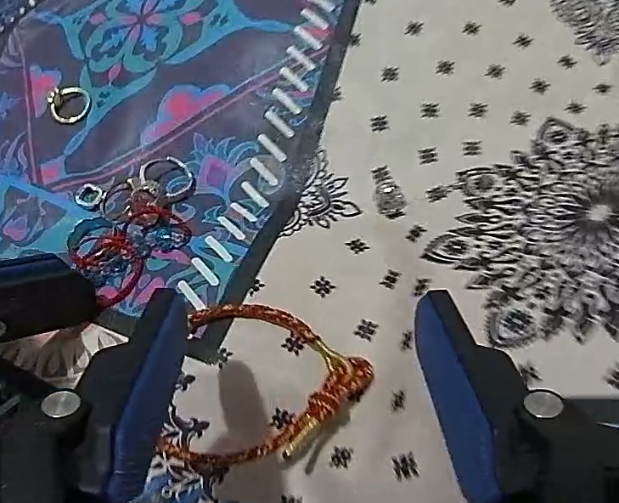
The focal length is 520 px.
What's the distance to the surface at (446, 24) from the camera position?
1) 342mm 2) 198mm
2)

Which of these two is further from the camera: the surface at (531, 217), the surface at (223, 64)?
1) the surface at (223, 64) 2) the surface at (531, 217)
1)

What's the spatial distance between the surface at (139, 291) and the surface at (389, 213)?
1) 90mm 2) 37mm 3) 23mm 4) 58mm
1)

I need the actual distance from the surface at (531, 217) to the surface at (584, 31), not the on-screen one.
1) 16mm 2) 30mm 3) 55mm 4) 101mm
4)

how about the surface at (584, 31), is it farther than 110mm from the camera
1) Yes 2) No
1)

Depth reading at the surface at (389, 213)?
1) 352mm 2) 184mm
2)

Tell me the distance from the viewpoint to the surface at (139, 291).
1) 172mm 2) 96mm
1)

